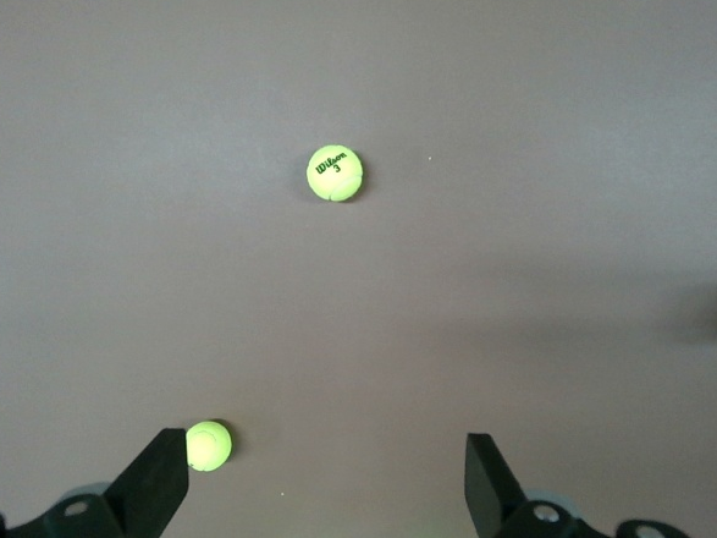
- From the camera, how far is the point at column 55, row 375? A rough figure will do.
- About 70 cm.
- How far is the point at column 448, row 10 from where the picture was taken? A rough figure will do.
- That's 59 cm.
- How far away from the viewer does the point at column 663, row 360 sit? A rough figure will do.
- The point at column 663, row 360 sits about 64 cm away.
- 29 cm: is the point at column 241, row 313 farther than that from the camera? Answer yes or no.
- Yes.
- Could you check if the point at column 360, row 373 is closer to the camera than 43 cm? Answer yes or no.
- No.
